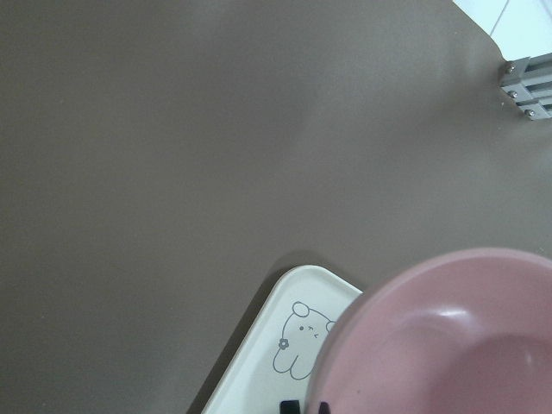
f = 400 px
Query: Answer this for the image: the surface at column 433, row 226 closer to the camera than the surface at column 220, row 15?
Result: no
